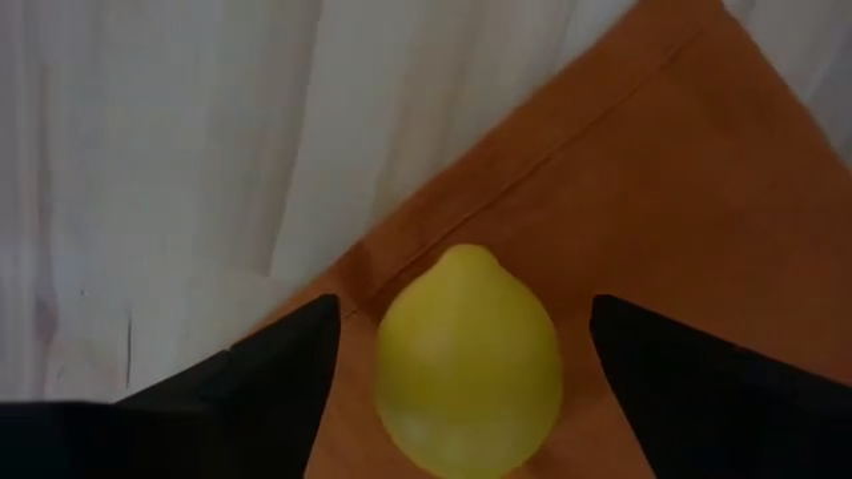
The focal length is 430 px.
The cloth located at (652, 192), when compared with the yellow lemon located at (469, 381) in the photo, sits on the right.
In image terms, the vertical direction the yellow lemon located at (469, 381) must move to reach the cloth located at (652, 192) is up.
